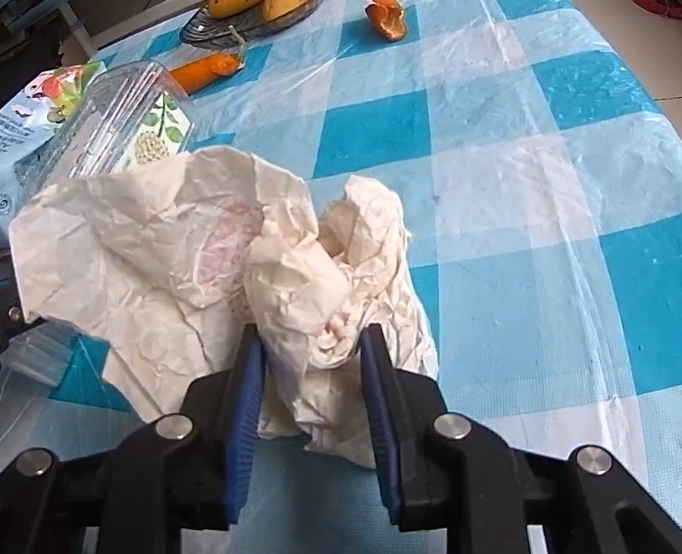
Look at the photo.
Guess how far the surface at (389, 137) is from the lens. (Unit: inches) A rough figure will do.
approximately 8 inches

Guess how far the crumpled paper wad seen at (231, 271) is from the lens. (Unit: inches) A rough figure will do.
approximately 4 inches

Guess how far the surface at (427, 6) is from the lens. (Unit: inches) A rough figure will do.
approximately 11 inches

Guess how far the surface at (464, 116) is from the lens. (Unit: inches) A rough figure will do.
approximately 8 inches

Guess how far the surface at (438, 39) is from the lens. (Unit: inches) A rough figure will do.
approximately 10 inches

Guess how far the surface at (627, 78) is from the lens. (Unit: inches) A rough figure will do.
approximately 7 inches

